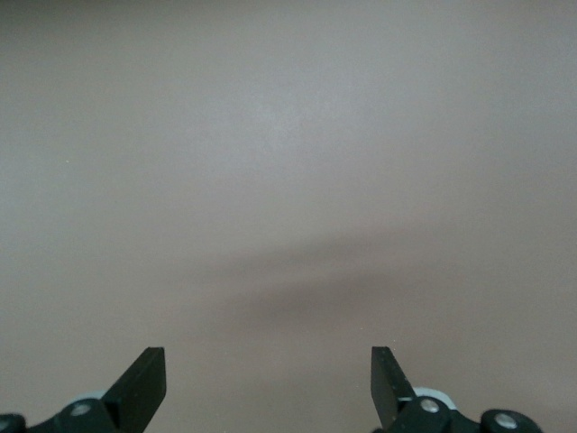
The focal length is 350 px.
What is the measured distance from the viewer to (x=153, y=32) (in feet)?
1.74

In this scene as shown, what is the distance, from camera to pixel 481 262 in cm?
57.4

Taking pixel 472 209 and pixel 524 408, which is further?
pixel 524 408

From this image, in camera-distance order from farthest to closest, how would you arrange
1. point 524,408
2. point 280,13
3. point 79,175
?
point 524,408 > point 79,175 > point 280,13

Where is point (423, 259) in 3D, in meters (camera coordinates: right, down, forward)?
(0.217, 0.064, 0.574)

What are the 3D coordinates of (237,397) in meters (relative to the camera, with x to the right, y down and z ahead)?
(-0.094, 0.311, 0.611)

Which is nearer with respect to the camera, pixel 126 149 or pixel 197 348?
pixel 126 149

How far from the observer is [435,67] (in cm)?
53.2

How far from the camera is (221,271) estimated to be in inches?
22.86

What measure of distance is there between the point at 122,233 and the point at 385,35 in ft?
1.71

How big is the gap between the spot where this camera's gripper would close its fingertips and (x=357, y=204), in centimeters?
42.5

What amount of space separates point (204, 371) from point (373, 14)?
0.64 metres

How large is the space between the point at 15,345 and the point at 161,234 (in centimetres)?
33.2

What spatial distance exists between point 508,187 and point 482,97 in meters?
0.15

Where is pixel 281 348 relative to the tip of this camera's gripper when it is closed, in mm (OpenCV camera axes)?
(-6, 157, 434)

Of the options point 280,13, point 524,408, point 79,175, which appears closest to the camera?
point 280,13

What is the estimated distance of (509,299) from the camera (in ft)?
1.91

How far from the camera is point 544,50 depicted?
0.53 metres

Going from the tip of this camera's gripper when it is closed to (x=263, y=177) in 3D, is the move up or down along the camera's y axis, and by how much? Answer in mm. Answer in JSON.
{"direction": "up", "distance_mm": 131}

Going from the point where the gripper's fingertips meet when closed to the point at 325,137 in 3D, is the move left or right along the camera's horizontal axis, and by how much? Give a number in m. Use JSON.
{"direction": "right", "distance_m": 0.063}

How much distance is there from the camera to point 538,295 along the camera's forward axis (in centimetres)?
58.0

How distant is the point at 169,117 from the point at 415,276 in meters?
0.47

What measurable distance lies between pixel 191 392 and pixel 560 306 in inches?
25.52

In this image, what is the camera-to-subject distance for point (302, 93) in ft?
1.77

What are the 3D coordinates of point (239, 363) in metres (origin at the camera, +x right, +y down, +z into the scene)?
(-0.090, 0.247, 0.603)

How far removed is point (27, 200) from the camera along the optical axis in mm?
568
